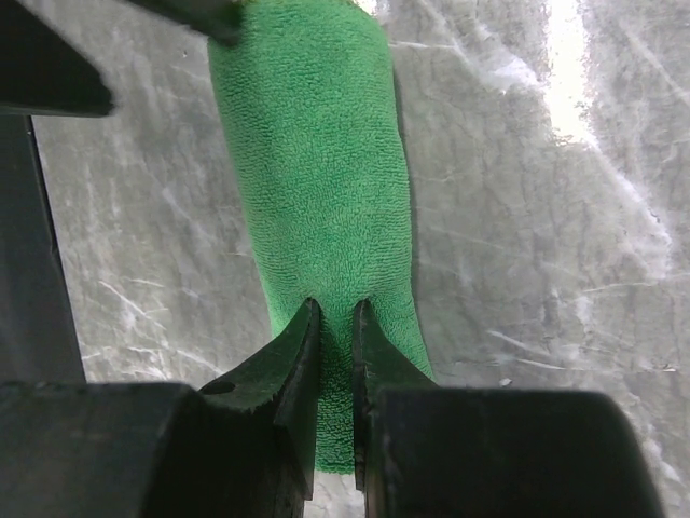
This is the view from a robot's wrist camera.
In a straight line, how far is the rolled green towel seen at (314, 162) from the fingertips?
a. 0.052 metres
b. 0.033 metres
Answer: a.
